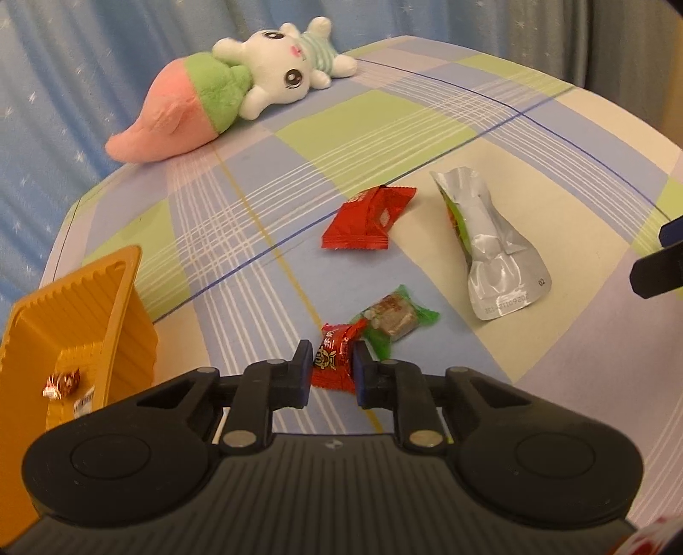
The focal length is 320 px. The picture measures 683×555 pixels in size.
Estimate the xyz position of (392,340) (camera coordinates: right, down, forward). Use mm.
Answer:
(32, 38, 169)

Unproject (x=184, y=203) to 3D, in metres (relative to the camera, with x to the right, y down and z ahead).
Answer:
(-0.164, -0.074, 0.318)

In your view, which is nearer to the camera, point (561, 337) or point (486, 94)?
point (561, 337)

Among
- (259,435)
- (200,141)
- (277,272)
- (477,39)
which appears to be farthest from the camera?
(477,39)

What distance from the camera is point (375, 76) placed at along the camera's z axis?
1.318 feet

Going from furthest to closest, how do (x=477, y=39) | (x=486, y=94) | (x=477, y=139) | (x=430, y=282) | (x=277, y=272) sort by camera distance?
1. (x=477, y=39)
2. (x=486, y=94)
3. (x=477, y=139)
4. (x=277, y=272)
5. (x=430, y=282)

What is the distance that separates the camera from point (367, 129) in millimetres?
310

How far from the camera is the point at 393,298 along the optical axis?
0.173 meters

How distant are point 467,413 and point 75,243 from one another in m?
0.518

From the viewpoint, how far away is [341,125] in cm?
32.8

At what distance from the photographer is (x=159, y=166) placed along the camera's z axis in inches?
16.03

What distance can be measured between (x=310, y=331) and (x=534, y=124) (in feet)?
0.983

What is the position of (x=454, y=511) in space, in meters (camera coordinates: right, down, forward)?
(0.020, 0.040, 0.039)

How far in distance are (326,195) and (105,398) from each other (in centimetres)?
21.9

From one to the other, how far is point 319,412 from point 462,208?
0.491 feet

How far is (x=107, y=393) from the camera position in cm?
12.2

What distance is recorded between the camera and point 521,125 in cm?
26.0

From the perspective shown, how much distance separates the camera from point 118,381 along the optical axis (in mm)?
144

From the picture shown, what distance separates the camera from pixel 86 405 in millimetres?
166

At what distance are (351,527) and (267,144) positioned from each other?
36.8cm

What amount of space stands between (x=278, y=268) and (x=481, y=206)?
0.147 metres

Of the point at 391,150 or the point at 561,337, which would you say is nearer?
the point at 561,337

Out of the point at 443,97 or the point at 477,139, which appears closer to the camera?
the point at 477,139
